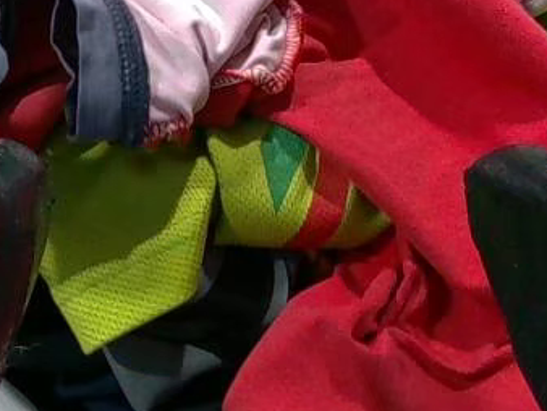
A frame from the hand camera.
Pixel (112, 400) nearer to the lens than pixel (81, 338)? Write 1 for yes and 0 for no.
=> 0
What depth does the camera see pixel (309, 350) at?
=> 20.7 centimetres.
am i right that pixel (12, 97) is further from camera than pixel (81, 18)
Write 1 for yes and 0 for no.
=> 1
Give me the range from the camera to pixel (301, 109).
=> 22.2 centimetres.
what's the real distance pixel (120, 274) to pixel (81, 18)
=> 7.9 centimetres.
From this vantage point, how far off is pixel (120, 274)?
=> 20.3 centimetres.
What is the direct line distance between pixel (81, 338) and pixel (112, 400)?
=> 4.2 centimetres.
